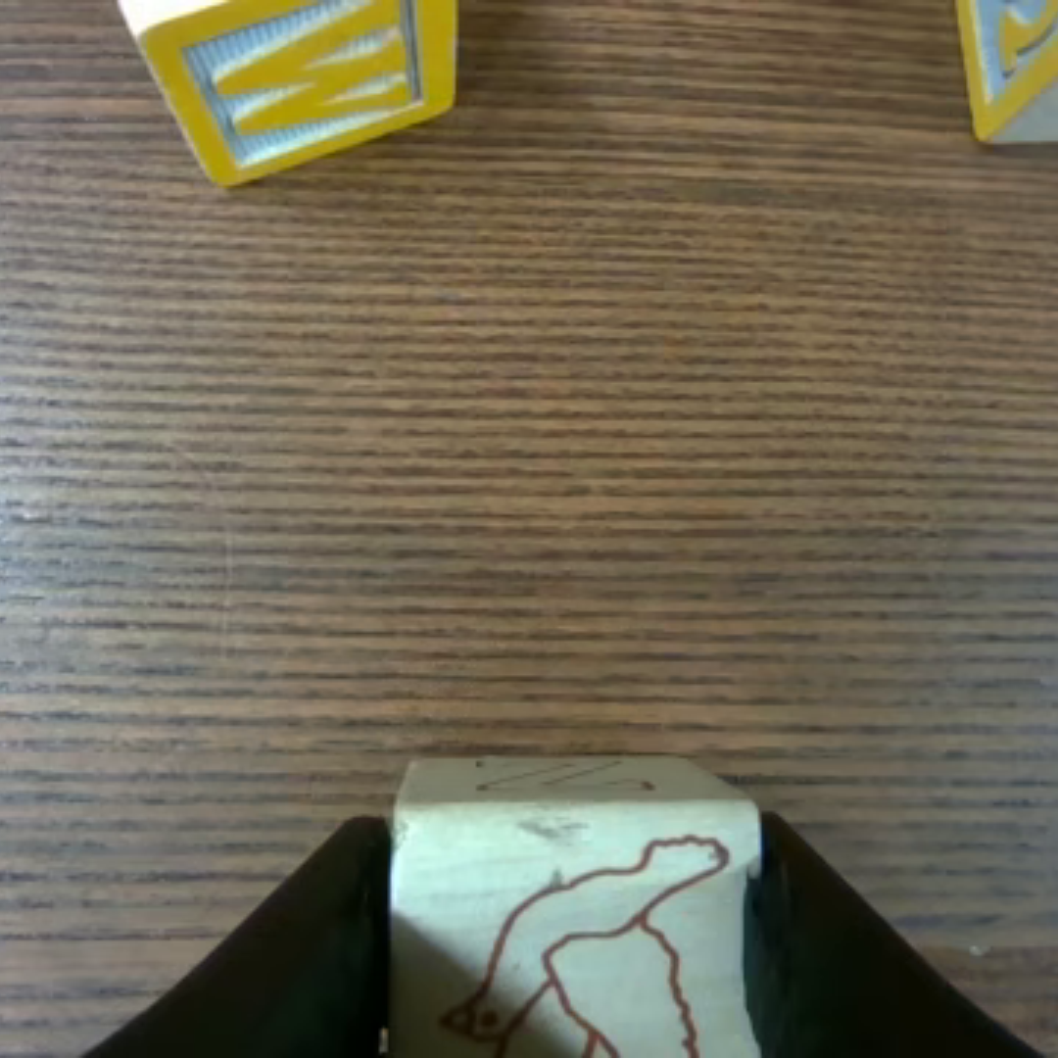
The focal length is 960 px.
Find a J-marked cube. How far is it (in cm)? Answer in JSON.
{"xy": [574, 856], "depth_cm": 7.6}
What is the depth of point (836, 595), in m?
0.11
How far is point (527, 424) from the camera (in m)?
0.11
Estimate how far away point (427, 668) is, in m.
0.11
